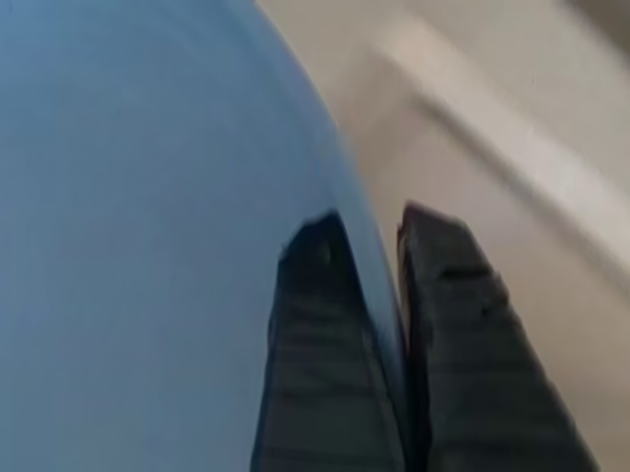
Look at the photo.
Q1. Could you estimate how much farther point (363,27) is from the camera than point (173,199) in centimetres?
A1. 36.1 centimeters

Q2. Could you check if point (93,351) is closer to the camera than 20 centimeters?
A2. yes

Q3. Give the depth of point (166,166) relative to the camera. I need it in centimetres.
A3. 16.3 centimeters

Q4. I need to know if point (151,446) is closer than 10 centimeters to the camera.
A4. no

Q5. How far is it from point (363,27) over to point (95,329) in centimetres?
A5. 38.6 centimeters

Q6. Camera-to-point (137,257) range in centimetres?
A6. 16.6 centimeters

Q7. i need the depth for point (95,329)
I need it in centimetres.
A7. 17.0 centimeters

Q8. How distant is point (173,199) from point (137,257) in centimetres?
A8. 1.4 centimeters

